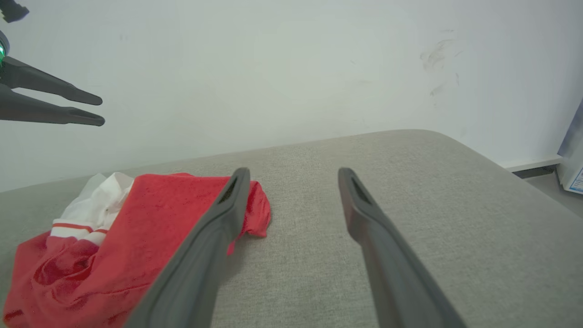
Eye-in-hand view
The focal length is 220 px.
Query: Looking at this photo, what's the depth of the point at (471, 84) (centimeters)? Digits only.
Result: 59.1
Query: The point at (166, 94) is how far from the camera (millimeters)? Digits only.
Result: 552
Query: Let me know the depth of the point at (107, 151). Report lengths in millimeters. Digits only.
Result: 611
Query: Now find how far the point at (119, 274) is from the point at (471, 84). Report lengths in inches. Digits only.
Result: 31.9
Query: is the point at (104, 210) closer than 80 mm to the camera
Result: no
